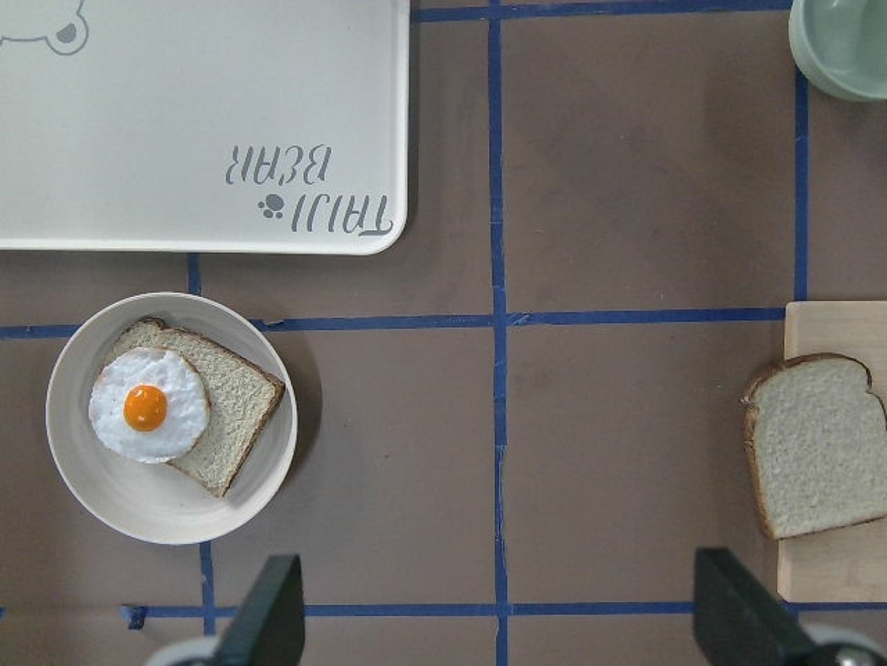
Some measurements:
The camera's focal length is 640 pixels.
> After a horizontal flip of this photo, the fried egg at <148, 405> would be on which side of the gripper: left or right?
right
> If the image gets a direction arrow showing which way the gripper must move to reach the fried egg at <148, 405>, does it point right or left?
left
